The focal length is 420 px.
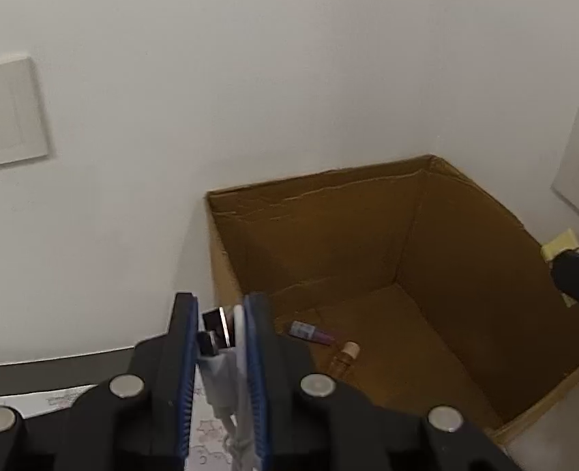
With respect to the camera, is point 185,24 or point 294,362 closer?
point 294,362

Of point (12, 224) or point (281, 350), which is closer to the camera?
point (281, 350)

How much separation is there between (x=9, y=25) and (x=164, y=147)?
16.3cm

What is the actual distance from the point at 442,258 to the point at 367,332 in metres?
0.129

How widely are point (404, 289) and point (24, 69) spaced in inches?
20.31

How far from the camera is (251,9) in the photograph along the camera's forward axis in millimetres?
287

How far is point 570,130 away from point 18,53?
0.435m

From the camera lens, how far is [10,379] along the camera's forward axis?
0.413 m

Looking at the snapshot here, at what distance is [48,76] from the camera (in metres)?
0.256

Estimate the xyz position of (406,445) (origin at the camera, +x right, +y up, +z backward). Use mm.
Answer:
(23, -40, -70)

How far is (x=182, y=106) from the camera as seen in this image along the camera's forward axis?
31.7 centimetres

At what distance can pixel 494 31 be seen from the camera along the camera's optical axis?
32.4 cm

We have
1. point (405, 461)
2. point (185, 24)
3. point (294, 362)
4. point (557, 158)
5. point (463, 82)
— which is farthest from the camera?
point (463, 82)

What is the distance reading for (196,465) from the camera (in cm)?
38.0

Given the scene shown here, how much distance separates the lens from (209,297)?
0.473 m

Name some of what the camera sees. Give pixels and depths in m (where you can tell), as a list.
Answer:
- open cardboard box [450,223]: 0.453 m
- white USB cable [245,469]

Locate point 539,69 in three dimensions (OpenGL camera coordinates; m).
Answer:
(0.221, 0.132, -0.293)

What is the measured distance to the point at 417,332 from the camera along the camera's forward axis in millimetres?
513
